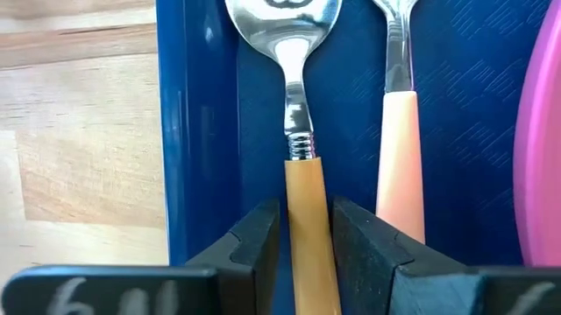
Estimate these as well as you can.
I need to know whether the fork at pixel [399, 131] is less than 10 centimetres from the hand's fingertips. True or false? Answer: true
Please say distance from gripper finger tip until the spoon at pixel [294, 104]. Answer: 4.0 centimetres
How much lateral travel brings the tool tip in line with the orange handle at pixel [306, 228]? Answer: left: 0.2 centimetres
